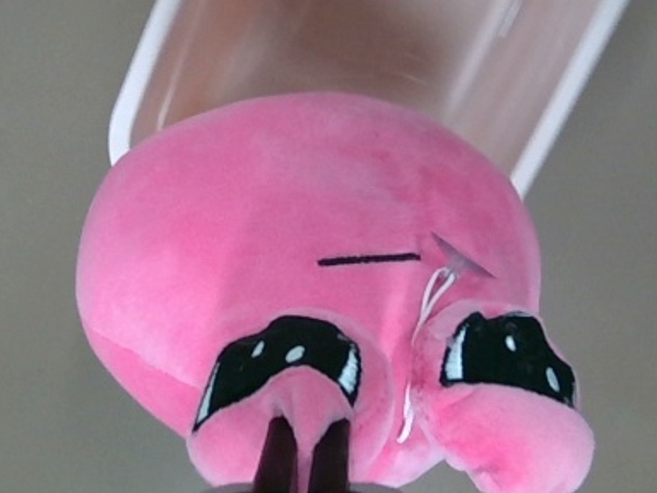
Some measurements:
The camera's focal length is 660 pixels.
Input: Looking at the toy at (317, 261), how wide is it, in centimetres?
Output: Roughly 15.1 centimeters.
